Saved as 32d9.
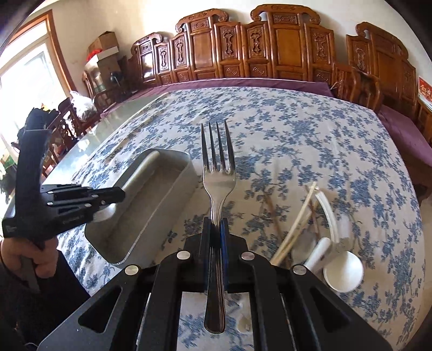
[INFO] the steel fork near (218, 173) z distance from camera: 0.138 metres.
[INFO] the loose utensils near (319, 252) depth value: 0.162 metres.
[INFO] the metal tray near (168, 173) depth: 0.322 metres.
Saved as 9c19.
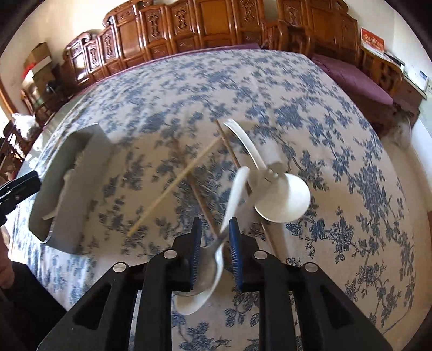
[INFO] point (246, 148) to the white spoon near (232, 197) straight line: 0.075 metres.
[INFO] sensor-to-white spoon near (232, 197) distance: 0.163 metres.
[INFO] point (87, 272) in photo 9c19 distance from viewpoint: 0.142 metres.
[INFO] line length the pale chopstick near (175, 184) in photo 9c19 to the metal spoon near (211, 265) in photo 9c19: 0.101 metres.
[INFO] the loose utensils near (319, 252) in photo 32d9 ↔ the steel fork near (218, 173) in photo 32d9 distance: 0.159 metres.
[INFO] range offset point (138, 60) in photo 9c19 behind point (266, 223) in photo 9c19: 0.842 metres.
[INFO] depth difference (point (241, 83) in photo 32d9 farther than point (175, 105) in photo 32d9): 0.378 metres.
